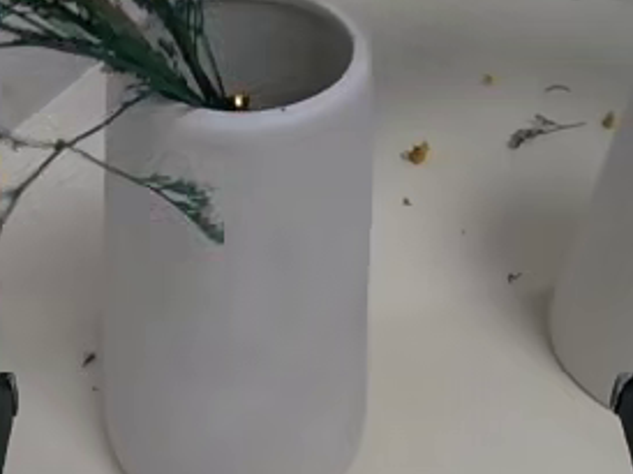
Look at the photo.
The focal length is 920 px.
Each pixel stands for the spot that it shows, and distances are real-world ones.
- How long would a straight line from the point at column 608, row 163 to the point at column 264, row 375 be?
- ~4.9 inches
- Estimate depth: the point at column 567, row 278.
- 11.8 inches from the camera.
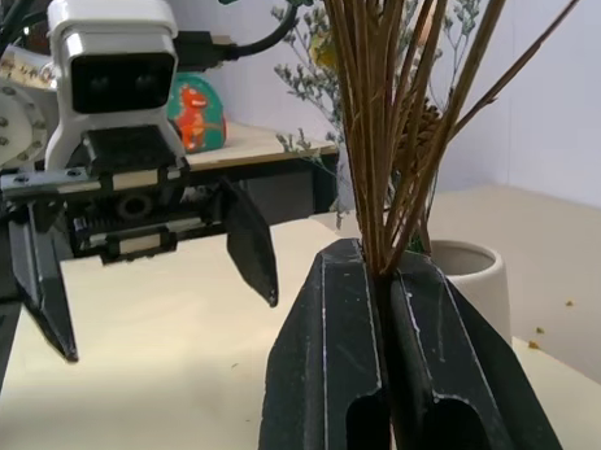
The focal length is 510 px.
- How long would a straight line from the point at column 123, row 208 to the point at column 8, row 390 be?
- ~10.4 inches
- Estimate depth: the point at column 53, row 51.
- 8.7 inches from the camera.
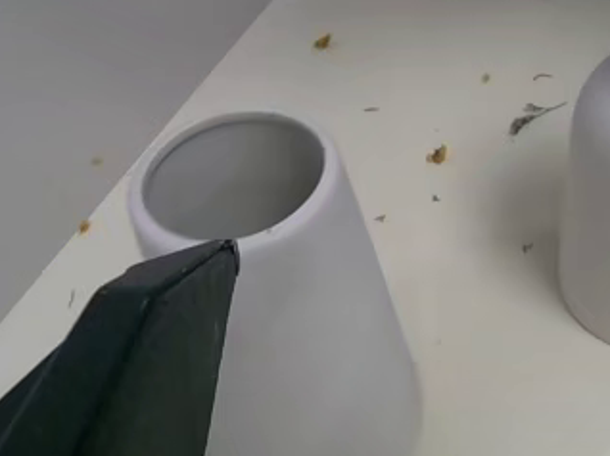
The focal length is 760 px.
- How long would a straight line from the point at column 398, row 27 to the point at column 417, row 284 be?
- ~7.6 inches
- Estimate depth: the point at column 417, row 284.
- 12.7 inches from the camera.
